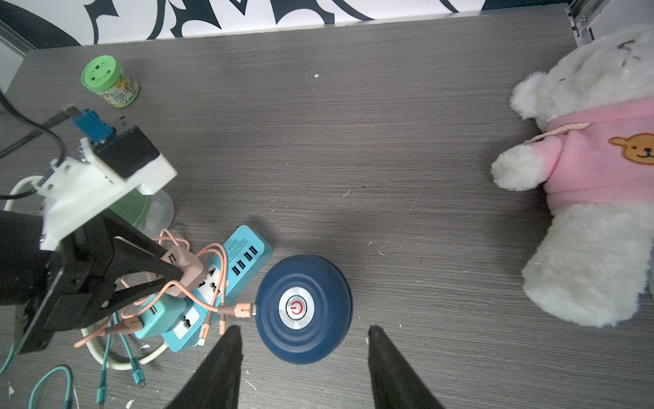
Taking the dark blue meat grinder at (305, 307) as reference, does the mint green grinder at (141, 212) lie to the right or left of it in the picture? Left
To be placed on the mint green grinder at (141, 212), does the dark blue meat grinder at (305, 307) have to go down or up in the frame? Up
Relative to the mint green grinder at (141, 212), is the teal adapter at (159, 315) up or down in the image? Down
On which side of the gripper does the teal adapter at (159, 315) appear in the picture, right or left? Left
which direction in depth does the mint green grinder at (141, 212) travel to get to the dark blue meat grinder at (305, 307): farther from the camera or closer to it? Closer
